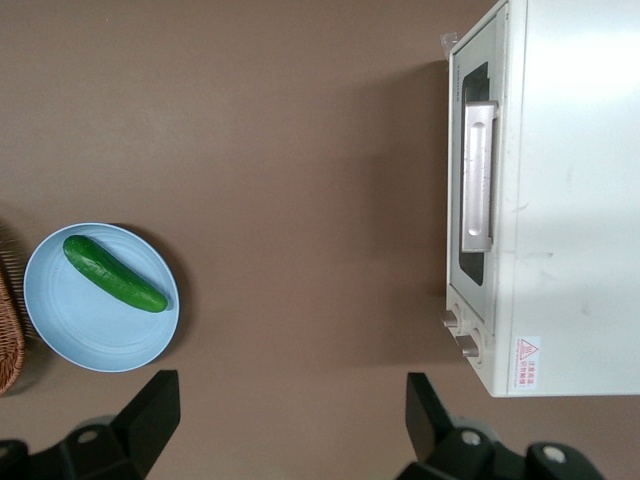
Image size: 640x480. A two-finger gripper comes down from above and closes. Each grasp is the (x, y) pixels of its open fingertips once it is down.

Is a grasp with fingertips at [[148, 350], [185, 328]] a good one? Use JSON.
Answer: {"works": false, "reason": "finger_hits_object"}

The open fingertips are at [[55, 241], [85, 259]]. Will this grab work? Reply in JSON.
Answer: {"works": false, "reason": "too_narrow"}

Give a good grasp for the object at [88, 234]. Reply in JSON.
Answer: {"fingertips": [[33, 246], [62, 265]]}

